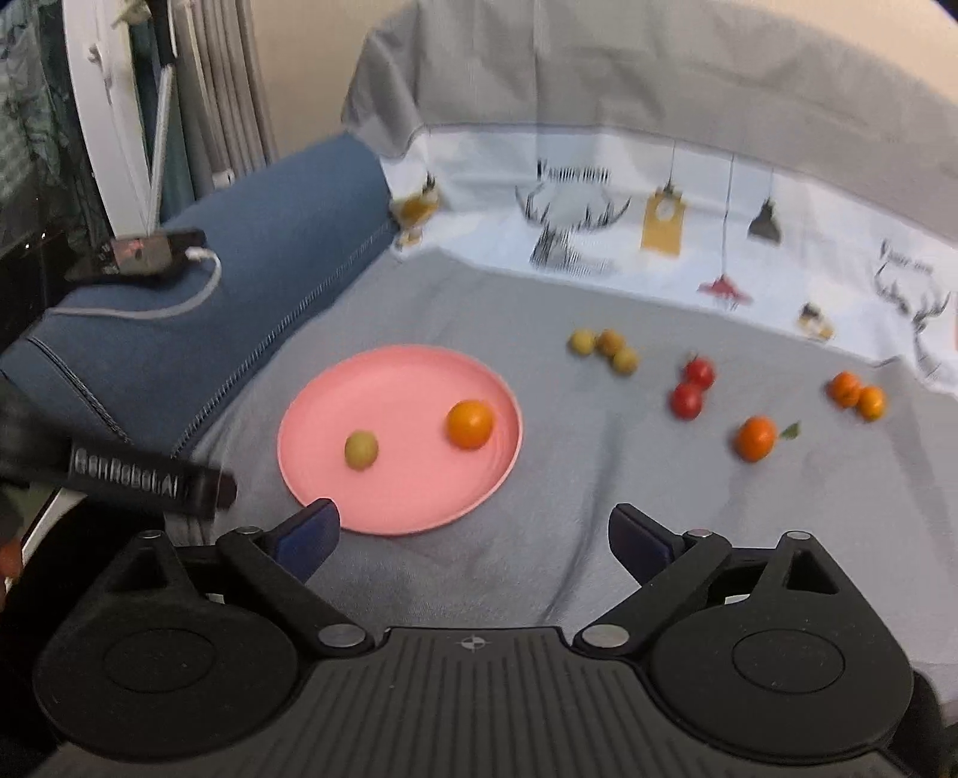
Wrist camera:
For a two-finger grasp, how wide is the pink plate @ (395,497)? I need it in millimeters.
Around 199 mm, I'd say.

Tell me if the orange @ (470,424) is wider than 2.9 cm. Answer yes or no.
Yes.

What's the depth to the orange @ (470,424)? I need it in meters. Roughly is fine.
0.35 m.

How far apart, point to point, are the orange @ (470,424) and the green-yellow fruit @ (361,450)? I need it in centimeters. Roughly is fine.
roughly 9 cm

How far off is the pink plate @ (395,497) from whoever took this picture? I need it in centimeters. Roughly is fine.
The pink plate @ (395,497) sits about 33 cm away.

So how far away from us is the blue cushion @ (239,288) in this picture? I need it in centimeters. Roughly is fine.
It's about 38 cm away.

